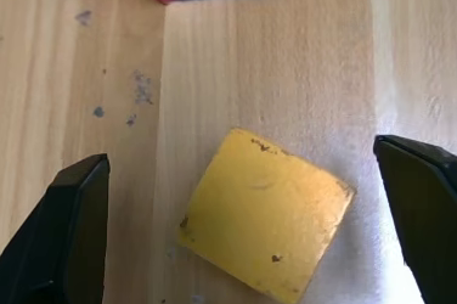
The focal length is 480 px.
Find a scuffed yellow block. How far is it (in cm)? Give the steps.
Position in the image: (266, 212)
Endpoints: (232, 274), (294, 155)
Apparent size = sqrt((294 - 232)^2 + (274 - 155)^2) = 134 px
True size ≈ 3.7 cm
Distance from the camera = focal length * true size / apparent size = 480 * 3.7 / 134 = 13.3 cm
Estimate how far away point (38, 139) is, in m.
0.19
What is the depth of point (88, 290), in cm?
9.3
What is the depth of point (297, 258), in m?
0.13
